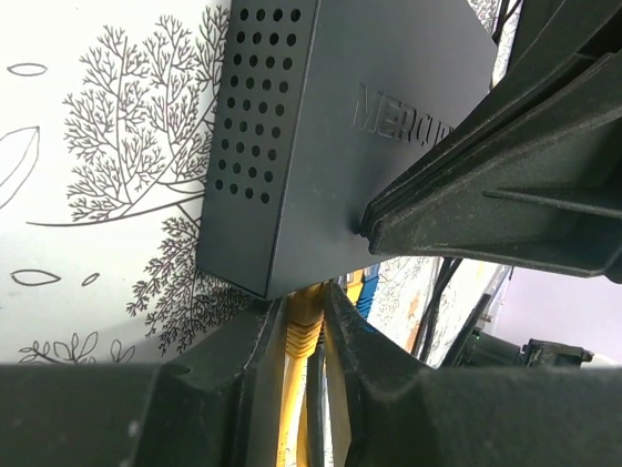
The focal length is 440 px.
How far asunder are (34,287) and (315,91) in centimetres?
7.0

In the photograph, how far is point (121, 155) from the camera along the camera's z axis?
0.089 metres

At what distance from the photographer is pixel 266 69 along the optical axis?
9.7 centimetres

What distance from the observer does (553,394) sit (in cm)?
3.2

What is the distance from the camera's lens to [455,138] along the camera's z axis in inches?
5.01

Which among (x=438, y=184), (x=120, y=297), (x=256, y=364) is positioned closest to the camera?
(x=256, y=364)

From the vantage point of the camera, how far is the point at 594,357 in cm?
48.0

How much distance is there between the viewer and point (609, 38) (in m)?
0.120

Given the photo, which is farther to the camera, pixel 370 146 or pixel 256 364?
pixel 370 146

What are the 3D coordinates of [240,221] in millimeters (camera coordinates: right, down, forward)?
(-17, -3, 107)

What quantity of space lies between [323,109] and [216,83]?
0.088 feet

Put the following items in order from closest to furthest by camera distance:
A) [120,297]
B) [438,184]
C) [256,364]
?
[256,364], [120,297], [438,184]

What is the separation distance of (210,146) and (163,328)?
1.91 inches

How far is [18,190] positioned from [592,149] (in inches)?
5.45

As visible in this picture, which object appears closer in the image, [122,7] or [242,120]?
[122,7]

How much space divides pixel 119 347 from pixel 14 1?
0.237ft

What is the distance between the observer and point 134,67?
0.086 m

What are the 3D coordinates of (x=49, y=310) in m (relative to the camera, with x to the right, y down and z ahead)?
(-0.052, 0.015, 0.085)

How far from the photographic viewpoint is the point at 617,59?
0.110m

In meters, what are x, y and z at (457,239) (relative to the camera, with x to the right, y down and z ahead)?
(0.044, 0.002, 0.130)

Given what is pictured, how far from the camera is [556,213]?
134 mm

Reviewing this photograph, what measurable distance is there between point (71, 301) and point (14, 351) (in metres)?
0.013

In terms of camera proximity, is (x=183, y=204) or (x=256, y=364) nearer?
(x=256, y=364)
